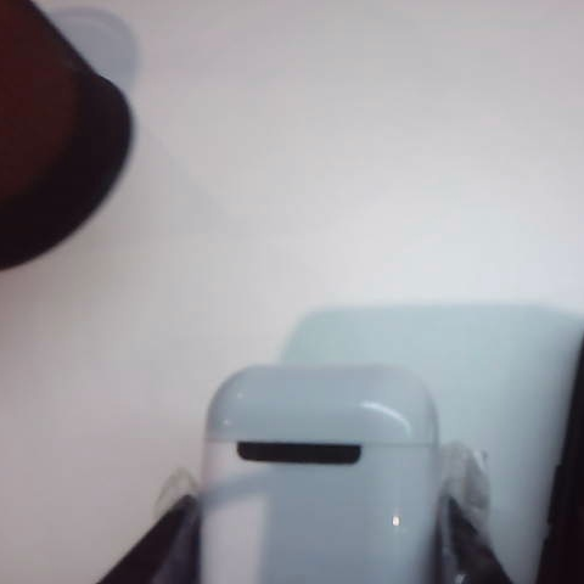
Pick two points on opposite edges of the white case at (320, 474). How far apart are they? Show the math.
Real size: about 3.9 cm
Edge pixels: (202, 474), (439, 474)
Size in pixels = 439 - 202 = 237 px
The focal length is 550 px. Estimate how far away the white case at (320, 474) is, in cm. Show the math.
Depth = focal length * real size / size in pixels = 550 * 3.9 / 237 = 9.1 cm
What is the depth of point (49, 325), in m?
0.175
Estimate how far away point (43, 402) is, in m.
0.164
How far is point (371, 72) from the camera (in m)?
0.190
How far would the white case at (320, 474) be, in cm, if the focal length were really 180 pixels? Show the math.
Depth = focal length * real size / size in pixels = 180 * 3.9 / 237 = 3.0 cm
